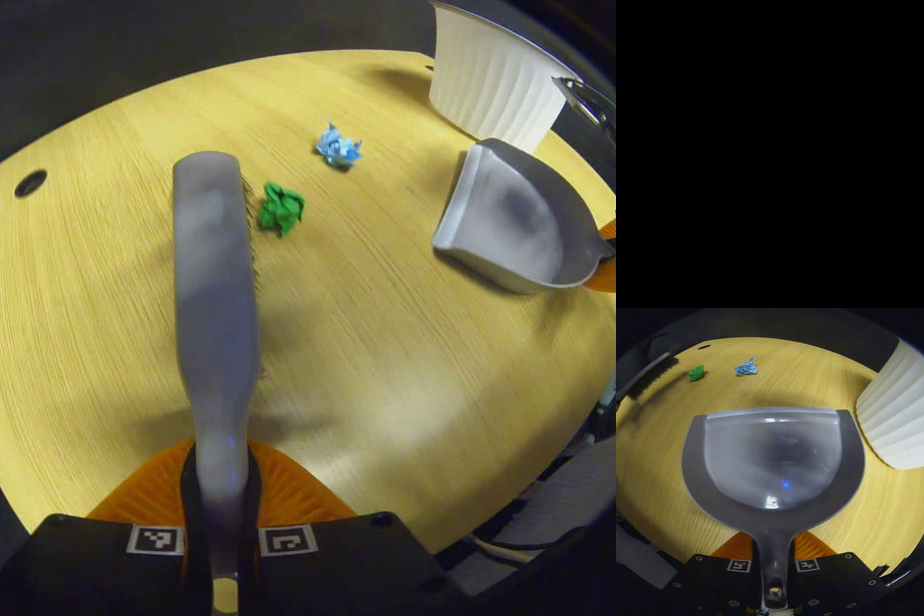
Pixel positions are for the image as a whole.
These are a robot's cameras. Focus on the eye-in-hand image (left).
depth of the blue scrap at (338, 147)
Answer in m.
0.298
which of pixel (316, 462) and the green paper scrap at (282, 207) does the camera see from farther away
green paper scrap at (282, 207)
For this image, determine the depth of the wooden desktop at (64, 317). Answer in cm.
20.8
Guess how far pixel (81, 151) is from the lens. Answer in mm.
278
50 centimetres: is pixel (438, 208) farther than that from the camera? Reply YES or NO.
NO
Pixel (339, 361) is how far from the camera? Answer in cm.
22.7
